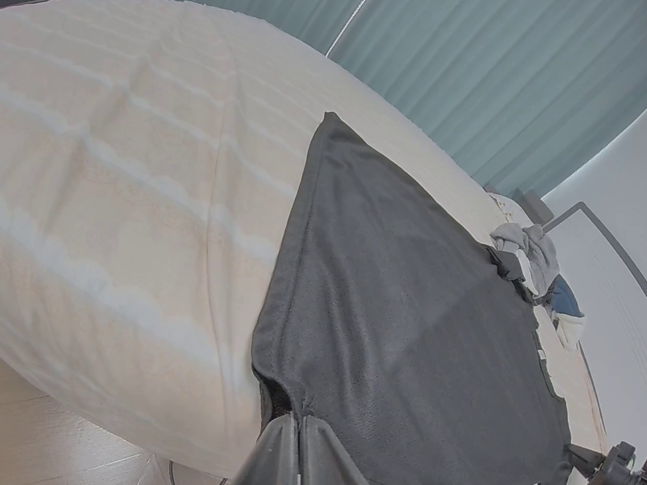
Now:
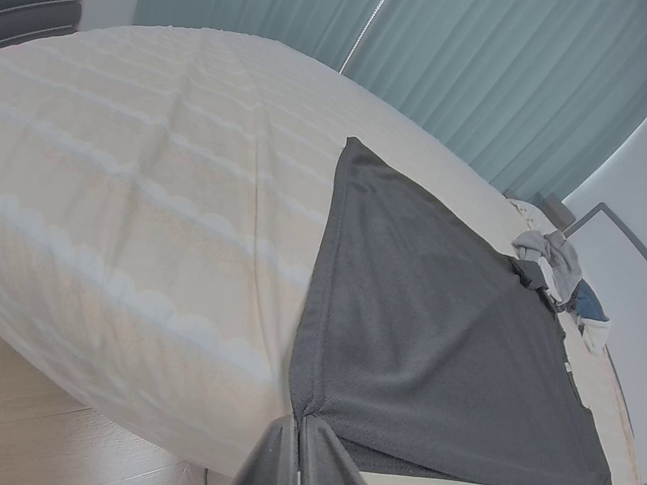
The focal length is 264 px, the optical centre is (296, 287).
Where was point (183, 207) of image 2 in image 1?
[133, 169]
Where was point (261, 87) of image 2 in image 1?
[238, 58]
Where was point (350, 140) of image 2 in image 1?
[328, 115]
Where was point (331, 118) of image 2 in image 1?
[310, 94]
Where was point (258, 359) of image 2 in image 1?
[203, 339]
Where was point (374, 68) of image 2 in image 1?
[359, 55]
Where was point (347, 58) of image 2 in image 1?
[333, 43]
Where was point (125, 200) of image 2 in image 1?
[69, 160]
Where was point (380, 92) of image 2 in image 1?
[365, 79]
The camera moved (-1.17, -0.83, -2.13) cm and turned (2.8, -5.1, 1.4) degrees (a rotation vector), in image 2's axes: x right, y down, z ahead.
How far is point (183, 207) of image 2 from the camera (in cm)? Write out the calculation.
In image 1: (133, 169)
Lens distortion: too large to triangulate
Depth by eye: about 17.9 cm
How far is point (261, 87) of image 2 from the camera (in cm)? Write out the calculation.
In image 1: (238, 58)
Lens distortion: too large to triangulate
Depth by eye: about 40.3 cm
